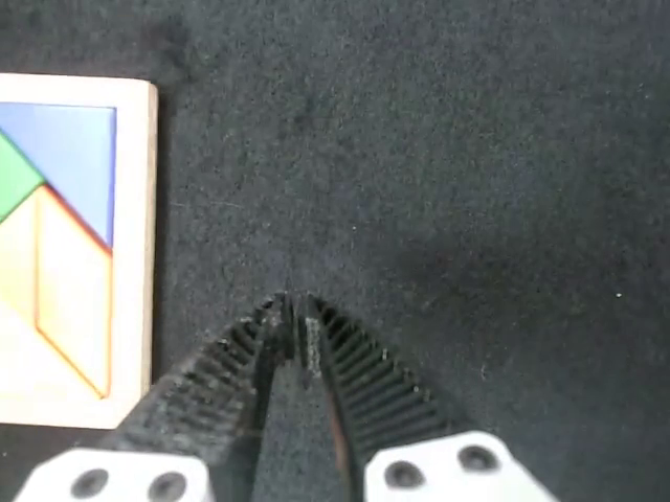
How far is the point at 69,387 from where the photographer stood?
16.9 centimetres

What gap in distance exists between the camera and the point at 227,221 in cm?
17.0

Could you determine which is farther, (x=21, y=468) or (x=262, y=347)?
(x=21, y=468)

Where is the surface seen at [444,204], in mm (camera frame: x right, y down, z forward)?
(41, -14, 168)

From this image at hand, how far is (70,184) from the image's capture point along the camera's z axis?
16.8 cm

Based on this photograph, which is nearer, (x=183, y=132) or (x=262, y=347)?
(x=262, y=347)

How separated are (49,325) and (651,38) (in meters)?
0.235

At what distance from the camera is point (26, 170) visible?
168mm

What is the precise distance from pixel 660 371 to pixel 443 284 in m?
0.083

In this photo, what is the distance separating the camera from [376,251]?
16.9 cm

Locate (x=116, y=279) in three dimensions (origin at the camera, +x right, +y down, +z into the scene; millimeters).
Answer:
(-75, 12, 169)

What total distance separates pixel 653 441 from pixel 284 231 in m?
0.152

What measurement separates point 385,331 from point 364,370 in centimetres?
7.0

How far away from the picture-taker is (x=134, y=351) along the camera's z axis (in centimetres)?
16.9

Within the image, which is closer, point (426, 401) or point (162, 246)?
point (426, 401)

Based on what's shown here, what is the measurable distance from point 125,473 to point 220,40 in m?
0.143

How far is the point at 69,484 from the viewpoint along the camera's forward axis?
0.073m

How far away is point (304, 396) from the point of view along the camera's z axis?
0.560 feet

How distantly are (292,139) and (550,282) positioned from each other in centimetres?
10.4

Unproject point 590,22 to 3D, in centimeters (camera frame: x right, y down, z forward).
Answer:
(9.1, -7.8, 16.6)

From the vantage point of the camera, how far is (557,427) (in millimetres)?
170
